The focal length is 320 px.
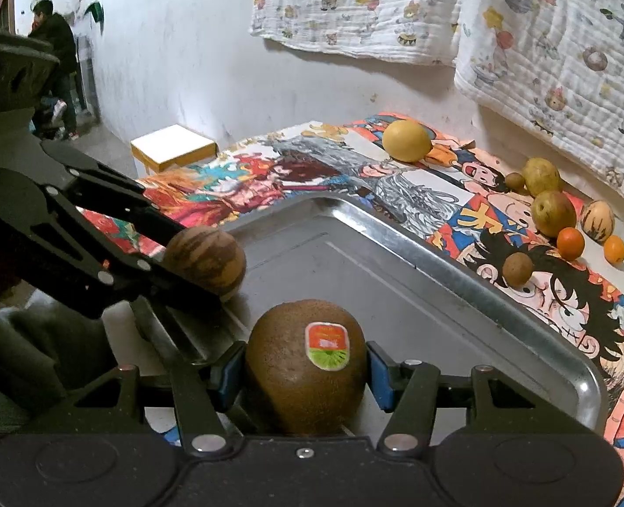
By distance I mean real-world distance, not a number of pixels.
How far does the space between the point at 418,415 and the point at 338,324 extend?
0.196ft

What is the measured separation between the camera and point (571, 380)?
0.535 ft

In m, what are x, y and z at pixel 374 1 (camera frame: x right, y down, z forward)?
(0.109, -0.439, 0.435)

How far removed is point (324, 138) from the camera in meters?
0.41

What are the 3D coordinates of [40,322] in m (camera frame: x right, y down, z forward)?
(-0.234, 0.056, 0.204)

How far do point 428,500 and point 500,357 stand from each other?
7.25 inches

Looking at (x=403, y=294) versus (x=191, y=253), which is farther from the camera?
(x=403, y=294)

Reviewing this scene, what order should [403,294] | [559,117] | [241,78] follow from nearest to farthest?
[403,294]
[559,117]
[241,78]

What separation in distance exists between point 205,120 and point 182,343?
3.493 feet

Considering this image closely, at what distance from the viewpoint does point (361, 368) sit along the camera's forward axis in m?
0.12

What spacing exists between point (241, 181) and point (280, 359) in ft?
0.84

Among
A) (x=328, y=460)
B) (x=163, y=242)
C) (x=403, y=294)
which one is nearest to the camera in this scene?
(x=328, y=460)

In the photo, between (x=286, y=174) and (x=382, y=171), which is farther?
(x=382, y=171)

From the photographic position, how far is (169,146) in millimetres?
1049

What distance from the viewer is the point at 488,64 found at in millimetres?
320

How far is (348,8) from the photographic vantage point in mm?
476

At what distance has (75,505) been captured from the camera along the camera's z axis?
0.03 m

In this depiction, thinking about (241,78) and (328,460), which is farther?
(241,78)

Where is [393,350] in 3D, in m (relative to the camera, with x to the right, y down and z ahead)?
(0.050, 0.059, 0.188)

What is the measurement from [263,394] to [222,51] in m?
0.98

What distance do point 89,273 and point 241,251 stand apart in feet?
0.33

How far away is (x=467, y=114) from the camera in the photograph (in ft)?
1.45

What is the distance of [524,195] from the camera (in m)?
0.37
